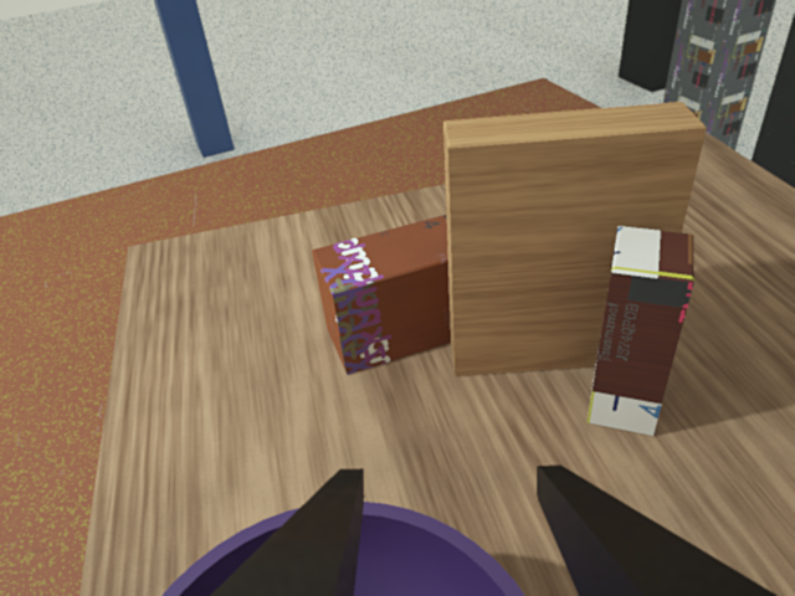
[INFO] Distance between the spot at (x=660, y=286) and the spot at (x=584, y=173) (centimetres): 4.9
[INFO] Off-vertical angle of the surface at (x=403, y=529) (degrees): 5
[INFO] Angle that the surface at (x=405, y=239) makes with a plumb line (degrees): 90
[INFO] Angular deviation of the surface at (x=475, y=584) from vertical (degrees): 12
